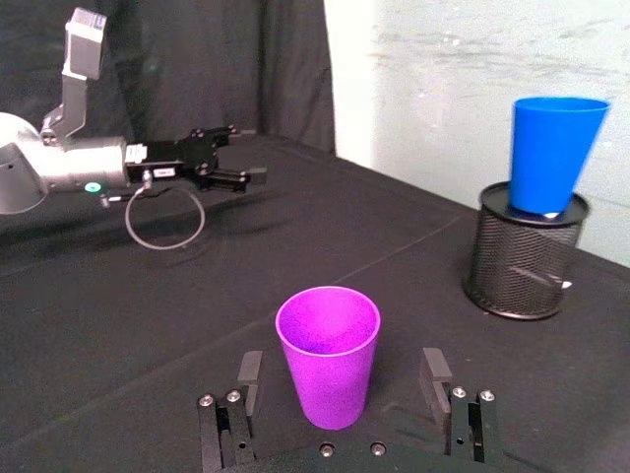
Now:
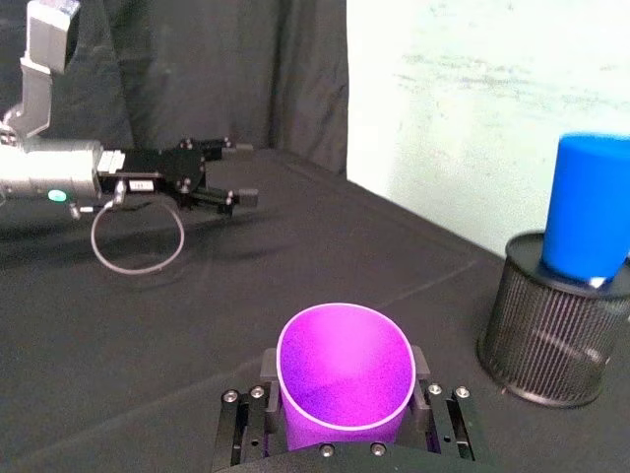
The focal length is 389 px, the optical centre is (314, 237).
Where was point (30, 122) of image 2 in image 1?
[68, 124]
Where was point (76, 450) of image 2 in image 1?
[149, 385]
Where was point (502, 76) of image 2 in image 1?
[474, 49]
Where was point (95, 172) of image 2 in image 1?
[124, 164]
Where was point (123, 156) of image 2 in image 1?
[145, 148]
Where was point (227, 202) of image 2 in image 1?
[241, 180]
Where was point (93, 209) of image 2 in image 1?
[120, 198]
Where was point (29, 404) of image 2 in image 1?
[101, 357]
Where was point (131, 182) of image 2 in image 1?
[155, 170]
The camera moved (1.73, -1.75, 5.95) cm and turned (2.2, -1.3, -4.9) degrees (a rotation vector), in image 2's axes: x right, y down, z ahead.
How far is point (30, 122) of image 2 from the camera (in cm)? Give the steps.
Same point in image 1: (68, 124)
Lens distortion: small
Without the rotation = (68, 124) rotated by (-2.2, 1.3, 4.9) degrees = (92, 122)
Disparity in x = 92 - 30 = 62 px
Pixels from centre = 92 - 314 = -222 px
Depth = (focal length * move right - pixels from centre * move ahead) / disparity = (389 * 1.73 - (-222) * 5.95) / 62 = (672.97 - (-1320.9)) / 62 = 1993.87 / 62 = 32.2 cm
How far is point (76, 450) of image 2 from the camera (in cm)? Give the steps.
Same point in image 1: (149, 385)
Lens distortion: small
Without the rotation = (149, 385) rotated by (-2.2, 1.3, 4.9) degrees = (144, 386)
Disparity in x = 144 - 76 = 68 px
Pixels from centre = 144 - 314 = -170 px
Depth = (focal length * move right - pixels from centre * move ahead) / disparity = (389 * 1.73 - (-170) * 5.95) / 68 = (672.97 - (-1011.5)) / 68 = 1684.47 / 68 = 24.8 cm
